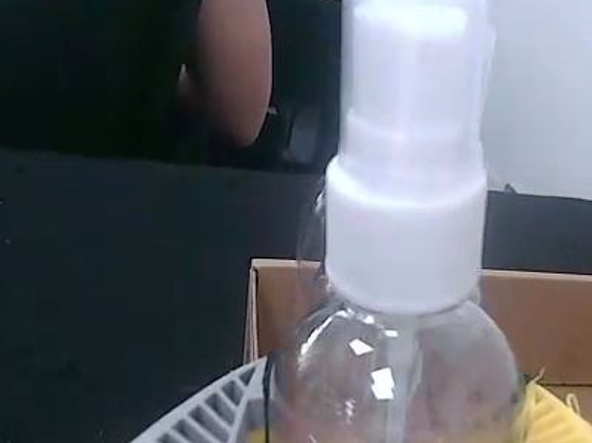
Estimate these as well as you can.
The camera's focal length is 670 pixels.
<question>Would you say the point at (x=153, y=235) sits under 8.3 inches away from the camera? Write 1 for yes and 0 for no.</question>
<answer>0</answer>
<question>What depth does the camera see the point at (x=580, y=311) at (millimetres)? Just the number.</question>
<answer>262</answer>
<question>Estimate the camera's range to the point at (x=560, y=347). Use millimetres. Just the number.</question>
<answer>269</answer>
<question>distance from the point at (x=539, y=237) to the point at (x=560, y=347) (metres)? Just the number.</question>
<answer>0.185</answer>
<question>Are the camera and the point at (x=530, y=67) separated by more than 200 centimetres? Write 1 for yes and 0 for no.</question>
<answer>0</answer>
